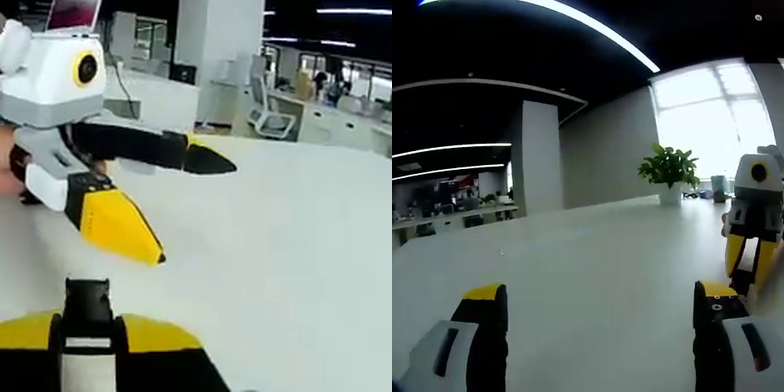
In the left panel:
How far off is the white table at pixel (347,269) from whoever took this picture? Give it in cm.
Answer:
approx. 28.2cm
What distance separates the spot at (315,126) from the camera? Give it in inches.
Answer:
approx. 110.5in
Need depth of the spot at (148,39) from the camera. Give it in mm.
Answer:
approx. 5158mm
